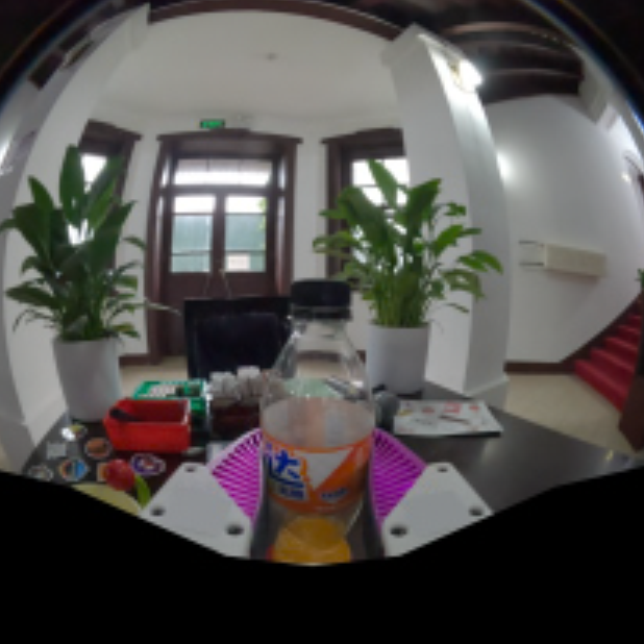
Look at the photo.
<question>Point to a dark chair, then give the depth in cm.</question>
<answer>column 239, row 339, 92.7 centimetres</answer>
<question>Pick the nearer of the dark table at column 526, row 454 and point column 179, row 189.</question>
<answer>the dark table at column 526, row 454</answer>
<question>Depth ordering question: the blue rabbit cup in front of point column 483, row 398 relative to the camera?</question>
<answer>not visible</answer>
